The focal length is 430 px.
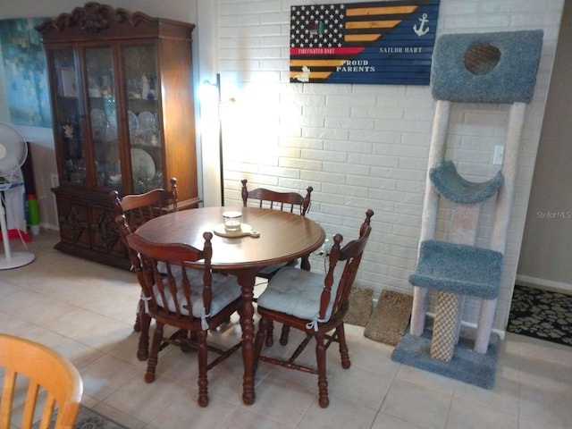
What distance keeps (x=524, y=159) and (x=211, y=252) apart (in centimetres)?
175

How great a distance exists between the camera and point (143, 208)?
3328 millimetres

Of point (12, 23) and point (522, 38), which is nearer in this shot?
point (522, 38)

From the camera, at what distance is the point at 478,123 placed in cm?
240

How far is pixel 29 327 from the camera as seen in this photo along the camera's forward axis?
263 centimetres

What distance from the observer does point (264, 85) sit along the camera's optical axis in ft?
9.77

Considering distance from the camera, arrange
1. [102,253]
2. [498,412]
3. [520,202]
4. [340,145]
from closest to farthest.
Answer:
[498,412]
[520,202]
[340,145]
[102,253]

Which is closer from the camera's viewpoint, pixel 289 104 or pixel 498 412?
pixel 498 412

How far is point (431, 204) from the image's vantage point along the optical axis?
7.82ft

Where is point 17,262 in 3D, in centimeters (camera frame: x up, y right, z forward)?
(-39, -219, 351)

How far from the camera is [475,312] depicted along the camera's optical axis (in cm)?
267

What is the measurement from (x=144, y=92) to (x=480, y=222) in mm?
2419

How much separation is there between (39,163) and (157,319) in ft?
9.74

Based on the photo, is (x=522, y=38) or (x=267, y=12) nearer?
(x=522, y=38)

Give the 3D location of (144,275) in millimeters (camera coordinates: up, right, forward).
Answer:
(-288, -665, 2023)

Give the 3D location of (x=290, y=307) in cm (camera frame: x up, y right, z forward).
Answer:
(-43, 2, 202)

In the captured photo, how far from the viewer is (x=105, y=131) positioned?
3.39 metres

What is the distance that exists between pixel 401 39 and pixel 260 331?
182 cm

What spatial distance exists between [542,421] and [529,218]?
5.70 ft

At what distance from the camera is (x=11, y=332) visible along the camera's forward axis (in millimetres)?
2586

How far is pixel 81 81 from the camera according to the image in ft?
10.8

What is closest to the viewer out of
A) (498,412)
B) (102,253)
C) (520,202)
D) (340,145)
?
(498,412)

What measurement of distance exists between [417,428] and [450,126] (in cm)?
160
